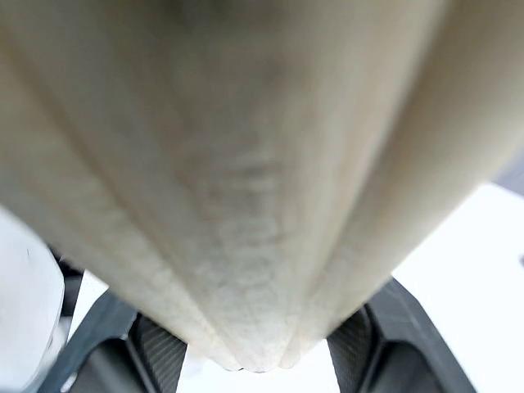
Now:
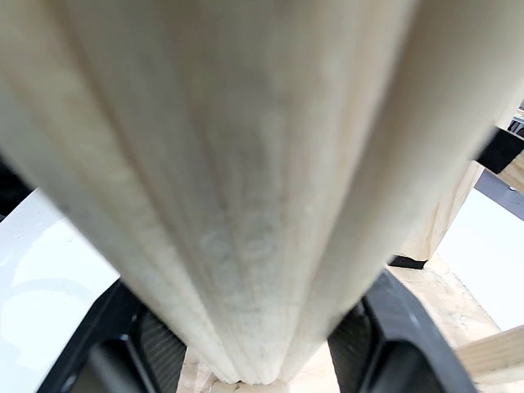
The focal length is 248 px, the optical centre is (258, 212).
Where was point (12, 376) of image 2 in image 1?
hidden
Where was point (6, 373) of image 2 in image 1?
hidden
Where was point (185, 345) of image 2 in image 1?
on the gripper
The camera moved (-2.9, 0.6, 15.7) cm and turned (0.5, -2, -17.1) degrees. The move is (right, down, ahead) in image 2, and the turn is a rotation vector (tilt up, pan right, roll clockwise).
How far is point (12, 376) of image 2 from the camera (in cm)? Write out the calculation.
Same point in image 1: hidden, so can't triangulate
Depth ≈ 12.4 cm
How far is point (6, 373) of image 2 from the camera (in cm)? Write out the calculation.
Same point in image 1: hidden, so can't triangulate
Depth ≈ 12.4 cm
